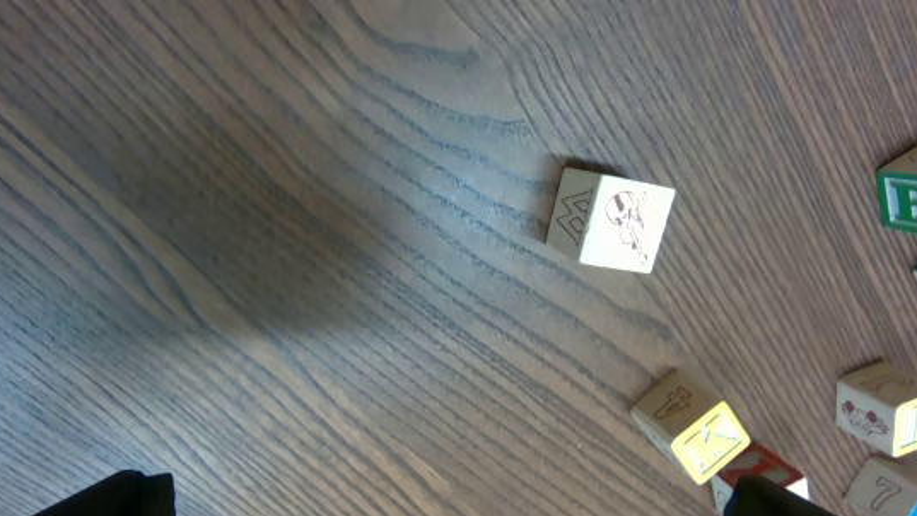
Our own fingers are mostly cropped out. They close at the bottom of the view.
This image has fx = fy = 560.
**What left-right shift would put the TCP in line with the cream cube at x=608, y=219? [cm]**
6.3 cm to the right

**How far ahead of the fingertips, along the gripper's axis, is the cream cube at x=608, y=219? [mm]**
about 113 mm

